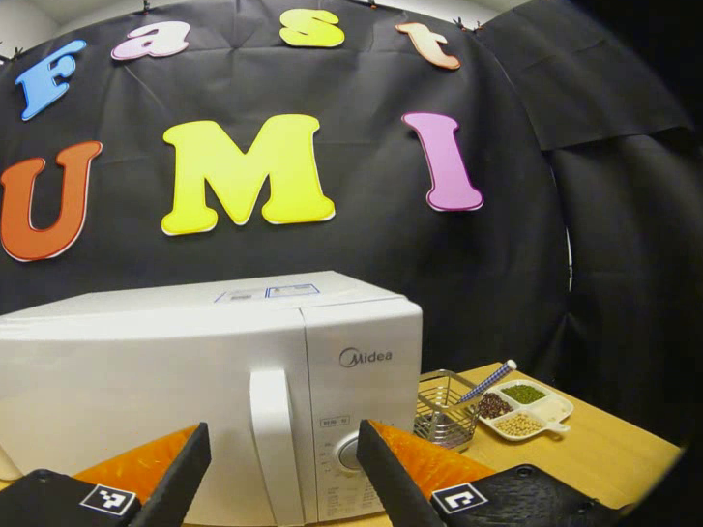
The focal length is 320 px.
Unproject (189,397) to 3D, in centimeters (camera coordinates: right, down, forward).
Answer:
(-8.5, 8.2, 13.5)

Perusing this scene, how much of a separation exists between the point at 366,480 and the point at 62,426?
221 mm

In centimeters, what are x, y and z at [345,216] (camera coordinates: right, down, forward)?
(-0.9, -10.8, 61.7)

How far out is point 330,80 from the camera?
2.116ft

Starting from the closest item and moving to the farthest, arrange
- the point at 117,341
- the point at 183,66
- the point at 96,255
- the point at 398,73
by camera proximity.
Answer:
the point at 117,341 < the point at 96,255 < the point at 183,66 < the point at 398,73

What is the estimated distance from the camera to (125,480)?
5.9 centimetres

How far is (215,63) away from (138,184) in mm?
409

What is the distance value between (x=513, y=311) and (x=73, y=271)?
958 millimetres

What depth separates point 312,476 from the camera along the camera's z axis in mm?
158

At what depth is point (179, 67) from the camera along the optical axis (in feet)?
1.723

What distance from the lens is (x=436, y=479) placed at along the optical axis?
8.2 centimetres

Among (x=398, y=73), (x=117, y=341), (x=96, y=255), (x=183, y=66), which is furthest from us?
(x=398, y=73)

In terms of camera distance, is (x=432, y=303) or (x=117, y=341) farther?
(x=432, y=303)

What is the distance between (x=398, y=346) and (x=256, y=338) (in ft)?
0.255

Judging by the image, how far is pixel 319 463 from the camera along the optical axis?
158 millimetres

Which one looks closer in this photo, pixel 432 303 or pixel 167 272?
pixel 167 272

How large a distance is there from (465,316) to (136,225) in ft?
2.338

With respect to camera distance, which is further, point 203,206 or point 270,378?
point 203,206

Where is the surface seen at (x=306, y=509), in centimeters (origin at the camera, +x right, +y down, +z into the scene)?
(-2.1, 20.5, 15.9)

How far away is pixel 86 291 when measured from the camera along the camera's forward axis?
42.1cm

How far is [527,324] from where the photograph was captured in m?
0.669

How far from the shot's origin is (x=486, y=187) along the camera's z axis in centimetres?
68.3

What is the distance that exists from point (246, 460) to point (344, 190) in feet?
1.879
